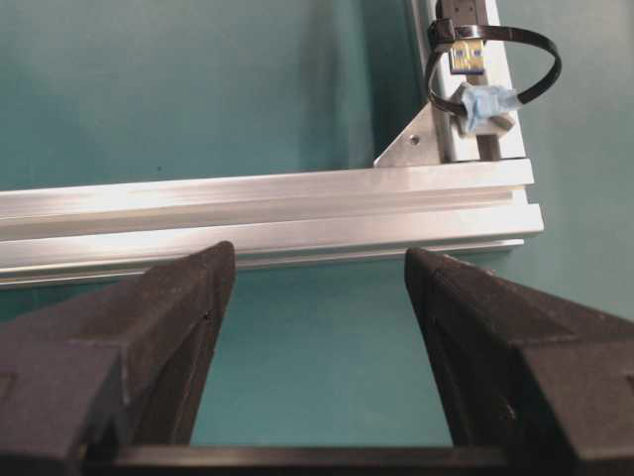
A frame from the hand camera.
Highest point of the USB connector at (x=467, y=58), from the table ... 84 mm
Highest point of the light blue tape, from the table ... 38 mm
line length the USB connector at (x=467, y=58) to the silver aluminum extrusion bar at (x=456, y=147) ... 52 mm
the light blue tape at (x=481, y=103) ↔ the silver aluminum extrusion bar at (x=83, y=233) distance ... 158 mm
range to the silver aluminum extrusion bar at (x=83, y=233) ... 232 mm
